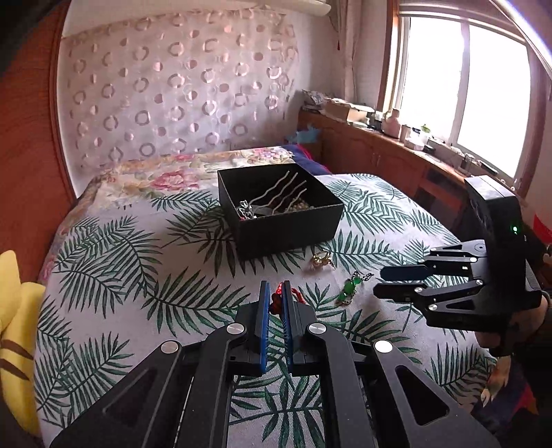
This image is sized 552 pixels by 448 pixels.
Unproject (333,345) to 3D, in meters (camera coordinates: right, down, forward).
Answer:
(0.021, 0.041, 0.068)

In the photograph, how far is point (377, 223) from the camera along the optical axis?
31.8 cm

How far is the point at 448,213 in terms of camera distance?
96.9 cm

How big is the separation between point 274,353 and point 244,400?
0.162 ft

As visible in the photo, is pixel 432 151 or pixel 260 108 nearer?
pixel 432 151

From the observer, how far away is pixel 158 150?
1.676 metres

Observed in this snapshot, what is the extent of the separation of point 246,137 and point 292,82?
0.776 m

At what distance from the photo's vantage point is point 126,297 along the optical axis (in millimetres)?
175

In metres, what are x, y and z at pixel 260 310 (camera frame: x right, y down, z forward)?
(-0.007, 0.035, 0.092)

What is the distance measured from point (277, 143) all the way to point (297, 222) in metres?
2.143

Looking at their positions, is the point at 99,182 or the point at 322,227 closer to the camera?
the point at 322,227

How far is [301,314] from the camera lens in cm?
9.3

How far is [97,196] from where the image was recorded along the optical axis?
2.447 ft

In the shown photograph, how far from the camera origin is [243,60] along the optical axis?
1.459 m

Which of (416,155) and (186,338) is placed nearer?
(186,338)

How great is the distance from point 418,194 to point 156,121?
7.156 ft

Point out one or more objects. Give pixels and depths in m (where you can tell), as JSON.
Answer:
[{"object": "red cord bracelet", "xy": [276, 302]}, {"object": "wooden sideboard", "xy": [380, 152], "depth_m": 1.325}, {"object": "yellow cushion", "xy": [17, 327]}, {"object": "floral bedspread", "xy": [166, 176], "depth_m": 1.014}, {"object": "black open box", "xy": [279, 210]}]

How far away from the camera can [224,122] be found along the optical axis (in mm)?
1810
